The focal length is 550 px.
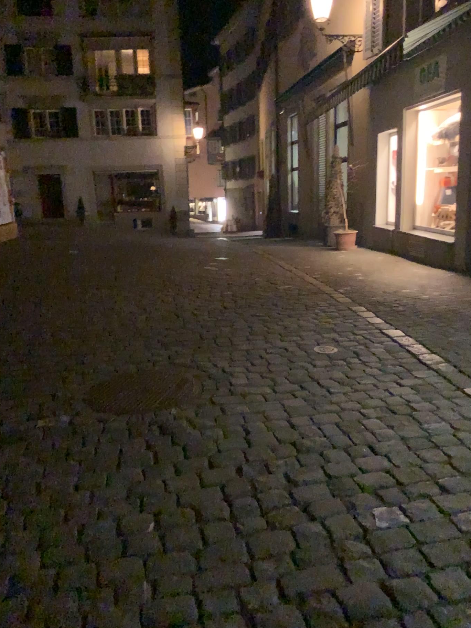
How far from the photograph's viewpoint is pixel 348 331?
4.75 meters

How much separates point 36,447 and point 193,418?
0.85 m

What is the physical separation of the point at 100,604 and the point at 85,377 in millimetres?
2112

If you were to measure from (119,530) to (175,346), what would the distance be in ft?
7.52

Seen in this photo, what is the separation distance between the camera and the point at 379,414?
3138mm

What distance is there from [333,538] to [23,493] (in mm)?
1371

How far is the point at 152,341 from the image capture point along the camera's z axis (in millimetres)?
4550

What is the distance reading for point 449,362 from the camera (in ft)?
12.7

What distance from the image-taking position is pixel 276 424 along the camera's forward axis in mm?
3061

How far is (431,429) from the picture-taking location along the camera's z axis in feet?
9.55

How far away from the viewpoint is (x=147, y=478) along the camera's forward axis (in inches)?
101

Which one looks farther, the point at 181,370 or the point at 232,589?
the point at 181,370

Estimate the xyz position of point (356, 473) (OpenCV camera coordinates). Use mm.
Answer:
(559, 737, 2522)

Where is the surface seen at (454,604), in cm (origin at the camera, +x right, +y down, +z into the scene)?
(70, 94, 176)

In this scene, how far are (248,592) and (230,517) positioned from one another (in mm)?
423

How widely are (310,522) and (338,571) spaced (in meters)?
0.29

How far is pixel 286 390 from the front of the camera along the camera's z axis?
139 inches

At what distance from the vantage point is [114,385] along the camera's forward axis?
3.63 metres

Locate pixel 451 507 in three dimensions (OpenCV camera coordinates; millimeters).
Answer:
(885, 789, 2232)
